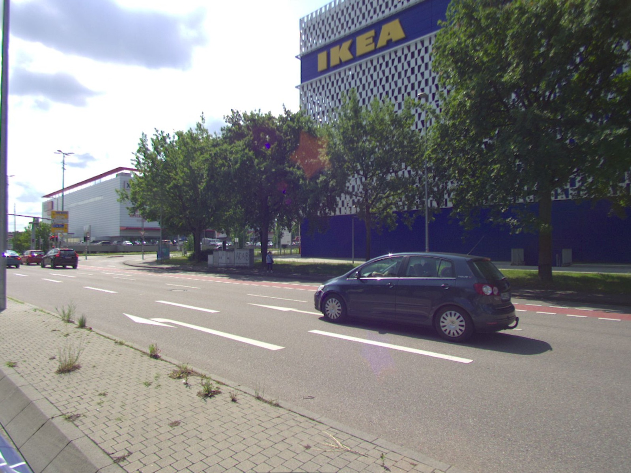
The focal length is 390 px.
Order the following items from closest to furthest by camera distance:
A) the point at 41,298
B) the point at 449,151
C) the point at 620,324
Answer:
the point at 620,324 → the point at 41,298 → the point at 449,151

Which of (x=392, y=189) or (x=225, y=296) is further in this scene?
(x=392, y=189)

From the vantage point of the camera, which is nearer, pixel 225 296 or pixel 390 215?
pixel 225 296

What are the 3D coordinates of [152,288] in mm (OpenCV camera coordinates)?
(-6742, 2087, 15953)

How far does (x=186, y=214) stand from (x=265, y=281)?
20847mm

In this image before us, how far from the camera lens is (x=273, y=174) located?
1048 inches

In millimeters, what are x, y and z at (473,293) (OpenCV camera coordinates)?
(2641, 940, 6760)

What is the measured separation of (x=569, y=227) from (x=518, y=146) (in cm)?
2040

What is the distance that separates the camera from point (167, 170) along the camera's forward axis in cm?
3691

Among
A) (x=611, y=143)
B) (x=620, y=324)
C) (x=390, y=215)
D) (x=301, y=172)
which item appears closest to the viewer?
(x=620, y=324)

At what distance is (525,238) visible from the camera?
32.4m

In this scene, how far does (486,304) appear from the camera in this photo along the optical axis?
6534 millimetres

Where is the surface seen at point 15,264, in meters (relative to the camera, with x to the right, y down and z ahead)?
(-24.10, 2.15, 30.45)

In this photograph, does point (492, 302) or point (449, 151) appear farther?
point (449, 151)

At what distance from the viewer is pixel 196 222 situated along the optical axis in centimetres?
3889

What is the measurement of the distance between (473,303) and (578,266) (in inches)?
1012

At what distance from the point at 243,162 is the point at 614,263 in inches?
1060

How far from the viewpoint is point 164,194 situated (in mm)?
34587

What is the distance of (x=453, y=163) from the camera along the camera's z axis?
18.6m

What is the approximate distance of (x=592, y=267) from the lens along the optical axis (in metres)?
26.8

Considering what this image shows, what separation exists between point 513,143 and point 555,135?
1427 millimetres

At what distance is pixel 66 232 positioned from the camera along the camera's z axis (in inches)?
1998

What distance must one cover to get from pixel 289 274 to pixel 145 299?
52.7ft
